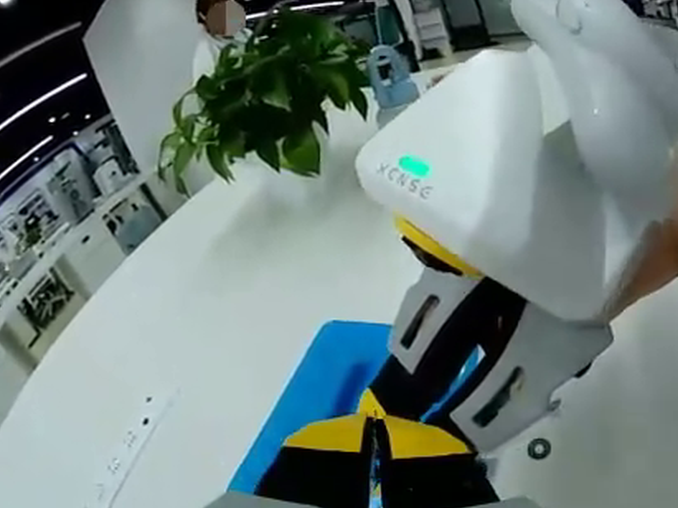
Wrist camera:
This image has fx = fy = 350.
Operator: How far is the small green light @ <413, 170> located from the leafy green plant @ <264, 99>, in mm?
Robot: Best guess: 422 mm.
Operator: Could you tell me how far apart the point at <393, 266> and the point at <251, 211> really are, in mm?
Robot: Close to 408 mm.
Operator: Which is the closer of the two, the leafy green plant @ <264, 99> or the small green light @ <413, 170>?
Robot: The small green light is closer to the camera.
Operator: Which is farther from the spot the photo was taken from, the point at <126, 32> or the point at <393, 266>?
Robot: I think the point at <126, 32>.
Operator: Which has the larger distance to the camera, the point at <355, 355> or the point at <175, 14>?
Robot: The point at <175, 14> is the more distant one.
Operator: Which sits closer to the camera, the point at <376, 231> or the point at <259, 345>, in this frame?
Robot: The point at <259, 345>, by the look of it.
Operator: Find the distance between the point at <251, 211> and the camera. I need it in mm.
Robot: Depth: 703 mm.
